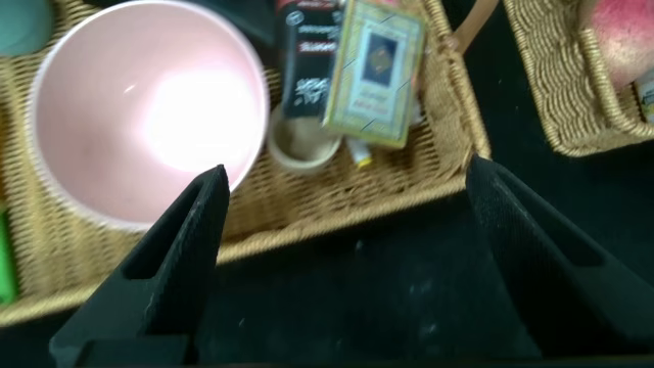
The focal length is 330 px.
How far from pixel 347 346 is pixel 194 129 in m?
0.220

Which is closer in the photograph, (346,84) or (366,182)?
(346,84)

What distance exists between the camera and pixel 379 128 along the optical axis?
0.755 feet

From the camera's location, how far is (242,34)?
264mm

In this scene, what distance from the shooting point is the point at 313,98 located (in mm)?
236

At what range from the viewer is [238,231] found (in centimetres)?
27.3

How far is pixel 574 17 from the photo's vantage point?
24.4 cm

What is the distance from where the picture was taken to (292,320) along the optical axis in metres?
0.269

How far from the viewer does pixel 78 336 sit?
6.4 cm

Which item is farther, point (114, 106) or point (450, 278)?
point (450, 278)

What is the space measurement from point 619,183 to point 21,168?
515mm

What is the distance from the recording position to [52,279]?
0.265 meters

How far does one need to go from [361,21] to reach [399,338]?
24.4cm

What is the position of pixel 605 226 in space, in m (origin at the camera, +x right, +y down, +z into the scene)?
(0.248, 0.038, 0.284)

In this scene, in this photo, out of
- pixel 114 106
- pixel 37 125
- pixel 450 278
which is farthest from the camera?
pixel 450 278

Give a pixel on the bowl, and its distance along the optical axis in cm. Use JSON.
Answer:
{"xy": [148, 107], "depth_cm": 27.0}

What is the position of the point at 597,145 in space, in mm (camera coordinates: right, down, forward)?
(233, -31, 275)

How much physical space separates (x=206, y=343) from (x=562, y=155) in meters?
0.345
